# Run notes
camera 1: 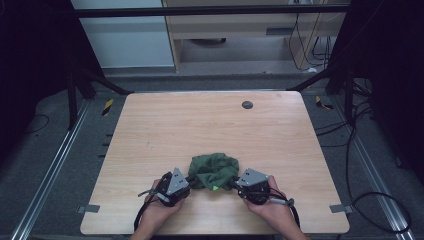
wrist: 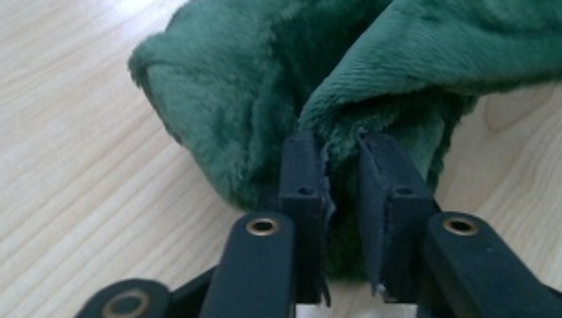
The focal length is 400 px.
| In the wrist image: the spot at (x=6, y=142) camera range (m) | 0.199 |
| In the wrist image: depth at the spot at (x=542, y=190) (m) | 0.132 |
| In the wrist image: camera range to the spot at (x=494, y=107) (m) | 0.154 |
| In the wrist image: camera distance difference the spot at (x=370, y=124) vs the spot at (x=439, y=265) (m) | 0.037 |
